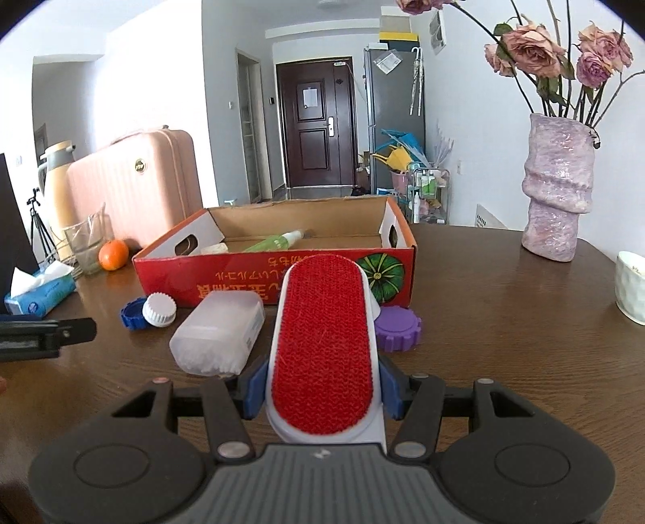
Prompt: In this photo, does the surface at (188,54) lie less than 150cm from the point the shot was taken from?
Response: no

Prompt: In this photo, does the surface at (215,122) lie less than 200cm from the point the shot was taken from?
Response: no

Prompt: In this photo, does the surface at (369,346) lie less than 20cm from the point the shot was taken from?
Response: yes

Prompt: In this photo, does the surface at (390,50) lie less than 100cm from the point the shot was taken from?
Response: no

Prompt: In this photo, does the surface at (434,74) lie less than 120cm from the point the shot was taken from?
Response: no

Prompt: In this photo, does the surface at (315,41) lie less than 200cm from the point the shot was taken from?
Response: no

